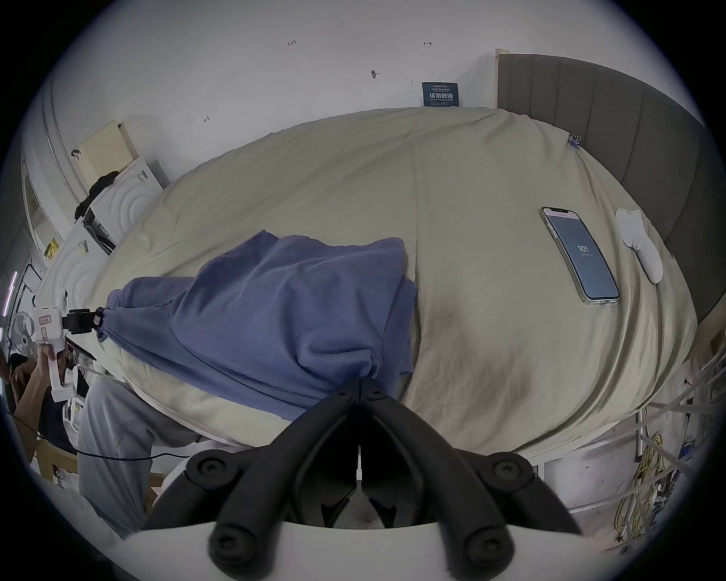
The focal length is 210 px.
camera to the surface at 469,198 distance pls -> 0.228 m
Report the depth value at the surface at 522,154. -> 0.275 m
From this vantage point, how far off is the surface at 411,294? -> 0.170 m
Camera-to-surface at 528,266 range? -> 0.169 m
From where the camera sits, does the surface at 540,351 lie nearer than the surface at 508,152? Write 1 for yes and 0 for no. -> 1
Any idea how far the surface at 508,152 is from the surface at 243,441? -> 0.554 m
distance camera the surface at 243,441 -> 0.138 m
